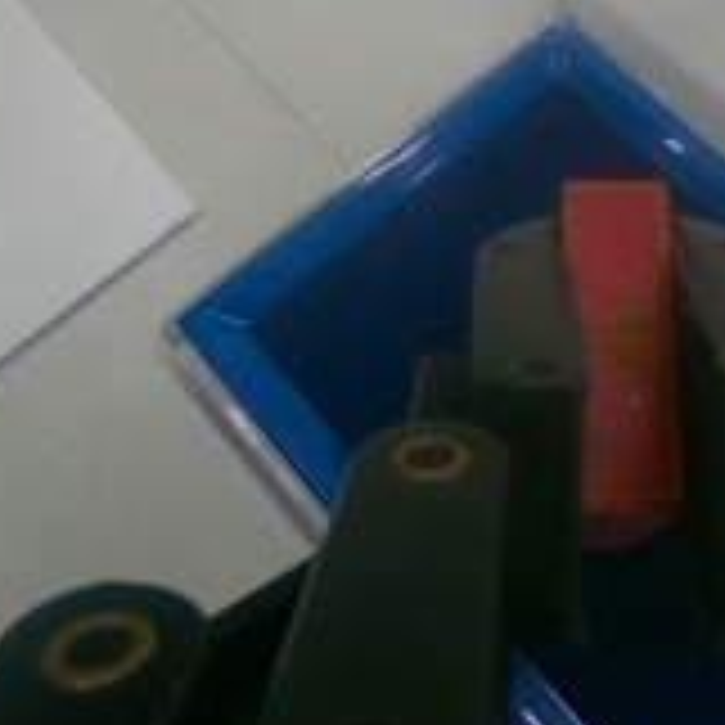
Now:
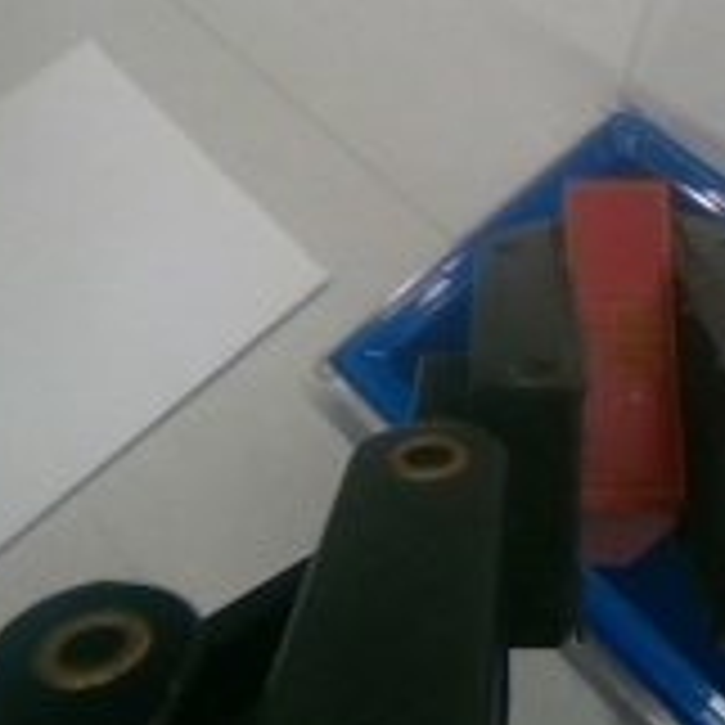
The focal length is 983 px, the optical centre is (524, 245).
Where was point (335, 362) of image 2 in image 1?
[185, 325]
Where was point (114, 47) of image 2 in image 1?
out of view
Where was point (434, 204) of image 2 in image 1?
[330, 126]
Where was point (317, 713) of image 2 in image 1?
on the gripper
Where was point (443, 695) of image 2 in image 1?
on the gripper
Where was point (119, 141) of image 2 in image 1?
out of view
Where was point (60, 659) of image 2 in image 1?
on the gripper
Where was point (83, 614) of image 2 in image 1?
on the gripper
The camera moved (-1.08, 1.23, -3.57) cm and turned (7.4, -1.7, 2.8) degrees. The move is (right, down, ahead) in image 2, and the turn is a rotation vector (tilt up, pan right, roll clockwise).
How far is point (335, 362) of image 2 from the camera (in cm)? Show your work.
Same point in image 1: (185, 325)
Lens distortion: small
With the camera's turn undone = (185, 325) rotated by (-7.4, 1.7, -2.8) degrees = (218, 470)
Shift in x = 218 − 335 = -117 px
Pixels from centre = 218 − 524 = -306 px
Depth = (focal length × move right − pixels from centre × move ahead) ÷ shift = (983 × (-1.08) − (-306) × (-3.57)) ÷ (-117) = (-1061.64 − 1092.42) ÷ (-117) = -2154.06 ÷ (-117) = 18.4 cm
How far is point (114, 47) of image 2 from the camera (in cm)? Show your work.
Same point in image 1: out of view, so can't triangulate
Estimated depth ≈ 25.7 cm
